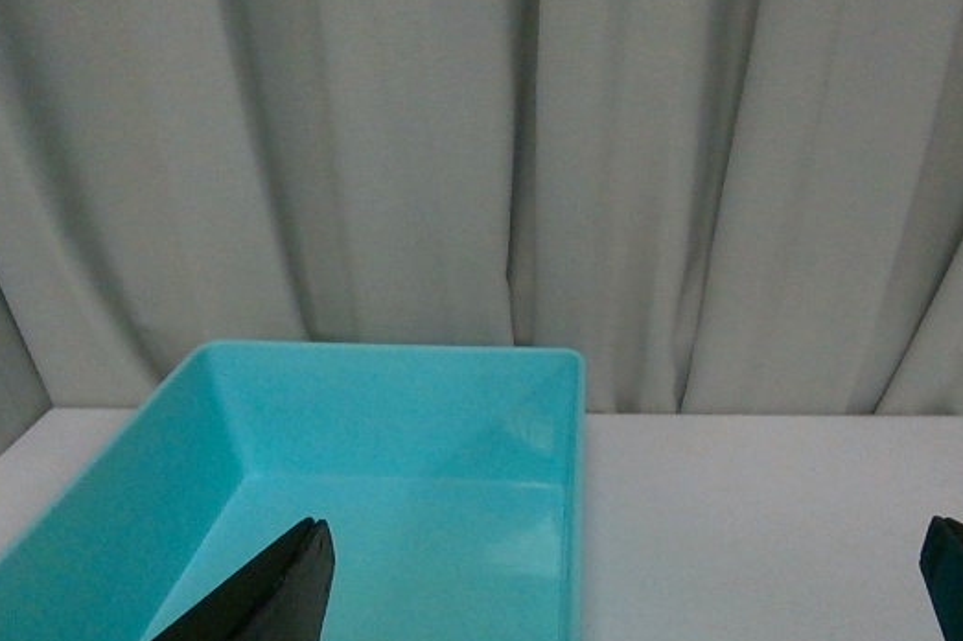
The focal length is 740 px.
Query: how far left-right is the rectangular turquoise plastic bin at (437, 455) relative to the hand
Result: 8.2 centimeters left.
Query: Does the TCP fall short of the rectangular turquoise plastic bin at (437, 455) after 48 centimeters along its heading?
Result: Nope.
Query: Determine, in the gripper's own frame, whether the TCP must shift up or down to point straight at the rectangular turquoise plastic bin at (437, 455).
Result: Down.
